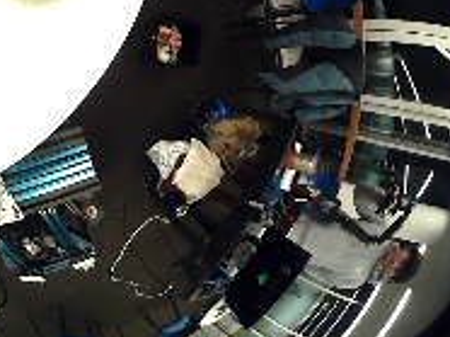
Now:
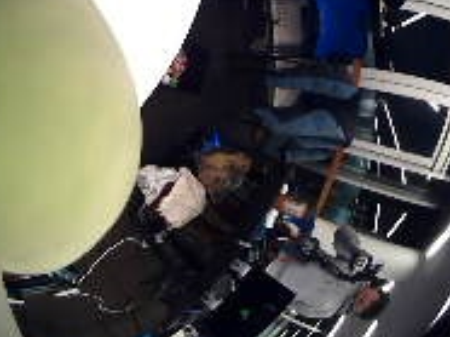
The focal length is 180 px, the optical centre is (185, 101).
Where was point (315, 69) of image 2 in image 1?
[310, 21]
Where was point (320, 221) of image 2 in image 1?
[346, 185]
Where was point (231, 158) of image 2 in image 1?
[237, 123]
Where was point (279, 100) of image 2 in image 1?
[287, 62]
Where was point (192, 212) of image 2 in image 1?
[209, 182]
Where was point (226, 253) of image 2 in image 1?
[239, 215]
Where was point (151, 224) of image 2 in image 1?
[170, 198]
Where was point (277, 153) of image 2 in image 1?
[287, 115]
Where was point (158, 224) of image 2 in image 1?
[177, 197]
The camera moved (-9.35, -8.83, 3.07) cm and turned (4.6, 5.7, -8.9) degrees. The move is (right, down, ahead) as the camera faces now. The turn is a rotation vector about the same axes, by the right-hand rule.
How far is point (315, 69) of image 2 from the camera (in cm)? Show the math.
Same point in image 1: (310, 21)
Lens distortion: too large to triangulate
Depth ≈ 106.9 cm
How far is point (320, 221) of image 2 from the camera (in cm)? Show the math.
Same point in image 1: (346, 185)
Lens distortion: too large to triangulate
Depth ≈ 194.1 cm
